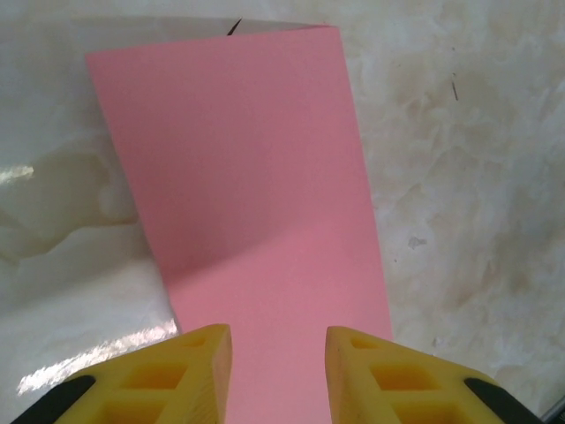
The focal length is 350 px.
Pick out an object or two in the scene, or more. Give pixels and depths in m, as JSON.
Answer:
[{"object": "sheet", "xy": [256, 202], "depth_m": 0.130}]

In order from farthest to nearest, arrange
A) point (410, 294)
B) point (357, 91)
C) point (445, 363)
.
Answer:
1. point (410, 294)
2. point (357, 91)
3. point (445, 363)

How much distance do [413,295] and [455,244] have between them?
4.0cm

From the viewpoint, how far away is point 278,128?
0.129m

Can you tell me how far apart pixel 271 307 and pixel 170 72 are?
0.095m

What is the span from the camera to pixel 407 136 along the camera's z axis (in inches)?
6.43

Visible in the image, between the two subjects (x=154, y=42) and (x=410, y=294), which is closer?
(x=154, y=42)

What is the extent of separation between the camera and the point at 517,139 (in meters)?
0.206

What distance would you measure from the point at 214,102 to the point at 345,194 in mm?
68

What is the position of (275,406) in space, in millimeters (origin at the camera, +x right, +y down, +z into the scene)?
(0, 86, 155)

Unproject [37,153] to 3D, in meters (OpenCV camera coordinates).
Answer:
(-0.068, -0.018, 0.098)

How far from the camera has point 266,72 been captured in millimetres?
122

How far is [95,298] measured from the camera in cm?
11.3

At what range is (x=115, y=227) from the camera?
0.366 feet

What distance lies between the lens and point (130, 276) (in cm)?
11.7

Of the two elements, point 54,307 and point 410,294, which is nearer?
point 54,307

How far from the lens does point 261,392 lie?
0.490ft

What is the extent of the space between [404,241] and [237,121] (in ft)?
0.352
